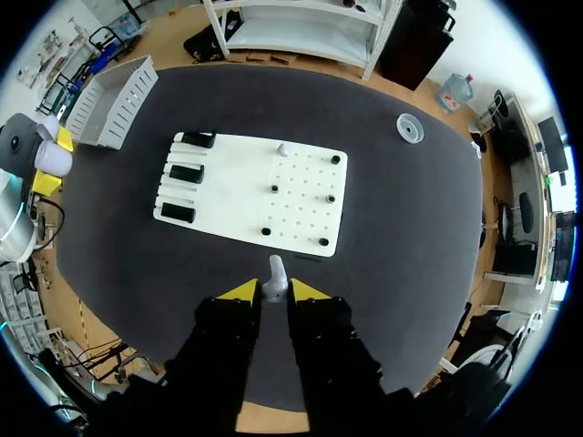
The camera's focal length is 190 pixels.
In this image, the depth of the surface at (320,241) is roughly 263 mm.
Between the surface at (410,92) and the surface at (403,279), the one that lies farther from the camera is the surface at (410,92).
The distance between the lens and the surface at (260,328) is 259 mm.
